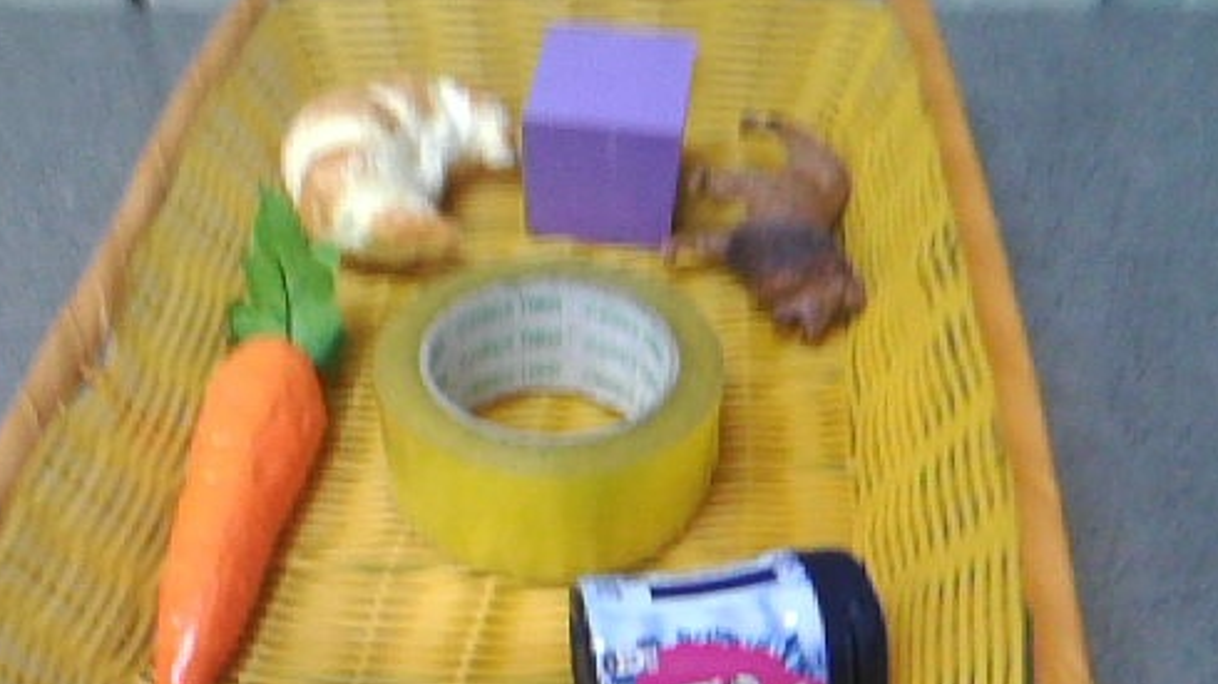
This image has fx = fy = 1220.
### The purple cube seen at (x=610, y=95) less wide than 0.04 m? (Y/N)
N.

